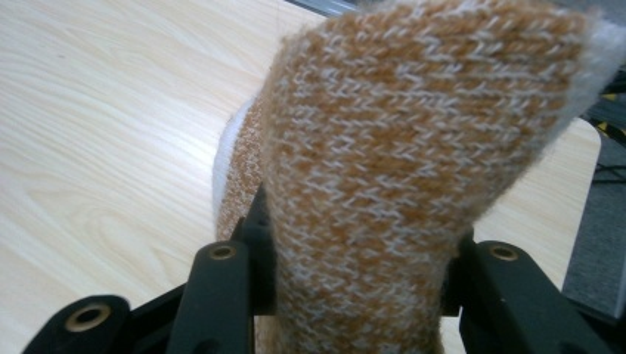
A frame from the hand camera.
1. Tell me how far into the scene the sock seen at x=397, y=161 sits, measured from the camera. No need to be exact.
Approx. 61 mm.
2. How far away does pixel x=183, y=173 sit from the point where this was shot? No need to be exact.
Approx. 344 mm.
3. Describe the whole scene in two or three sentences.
A black gripper holds a brown and white knitted item, which looks like a sock, up close to the camera. Below it is a pale wood-grain tabletop. Past the table's edge on the right, a grey floor and some dark cables can be seen.
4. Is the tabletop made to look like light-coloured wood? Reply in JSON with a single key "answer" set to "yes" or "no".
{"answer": "yes"}
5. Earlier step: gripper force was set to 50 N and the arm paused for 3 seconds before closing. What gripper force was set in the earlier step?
50 N
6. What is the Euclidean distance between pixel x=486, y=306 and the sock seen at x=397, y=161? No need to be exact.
Approx. 34 mm.
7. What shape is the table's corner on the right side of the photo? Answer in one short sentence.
The corner of the table is rounded.
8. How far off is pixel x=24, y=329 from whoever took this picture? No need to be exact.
Approx. 299 mm.
